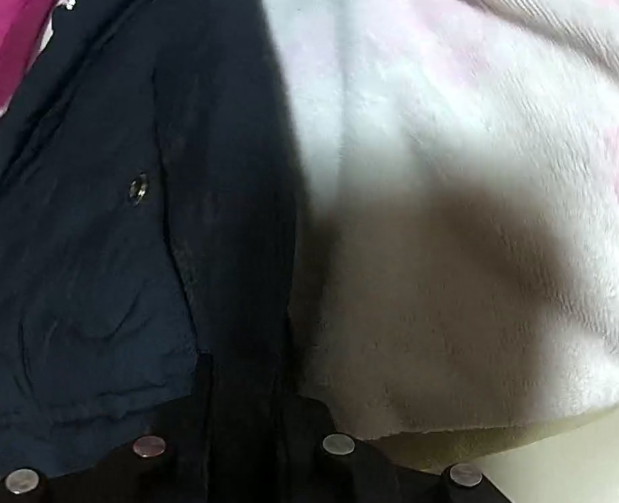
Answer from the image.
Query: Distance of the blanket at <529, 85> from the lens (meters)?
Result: Approx. 0.095 m
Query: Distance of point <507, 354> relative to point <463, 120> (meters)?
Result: Approx. 0.062 m
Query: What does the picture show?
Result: A dark navy padded garment with a metal snap lies beside a fluffy white and pale pink cloth, with a bit of magenta fabric in the top left corner and the black gripper at the bottom edge.
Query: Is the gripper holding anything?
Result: It doesn't appear to be holding anything, though its black fingers are right over the dark fabric and may be touching it.
